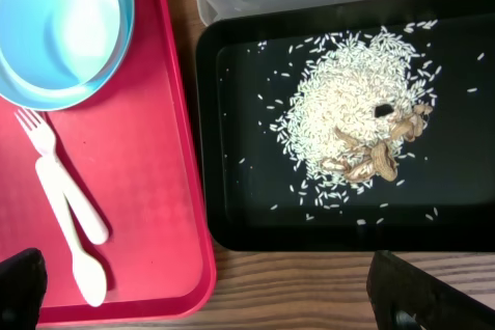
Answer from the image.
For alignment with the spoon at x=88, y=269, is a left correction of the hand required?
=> Yep
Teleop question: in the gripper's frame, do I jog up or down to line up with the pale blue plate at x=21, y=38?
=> Shift up.
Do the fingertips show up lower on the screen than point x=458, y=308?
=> Nope.
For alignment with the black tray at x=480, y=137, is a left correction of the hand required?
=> Nope
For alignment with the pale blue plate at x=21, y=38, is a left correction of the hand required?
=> Yep
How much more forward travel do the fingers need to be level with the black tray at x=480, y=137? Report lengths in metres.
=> Around 0.170 m to go.
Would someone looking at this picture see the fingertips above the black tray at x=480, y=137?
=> Nope.
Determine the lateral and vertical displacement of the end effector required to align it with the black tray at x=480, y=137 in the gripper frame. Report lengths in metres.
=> Shift 0.215 m right and 0.034 m down.
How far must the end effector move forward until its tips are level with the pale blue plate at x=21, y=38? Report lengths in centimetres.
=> 26.7 cm in the pointing direction.
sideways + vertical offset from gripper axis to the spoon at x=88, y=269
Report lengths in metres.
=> It's 0.118 m left and 0.182 m down in the gripper's frame.
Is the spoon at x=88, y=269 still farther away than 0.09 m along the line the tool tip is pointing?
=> Yep
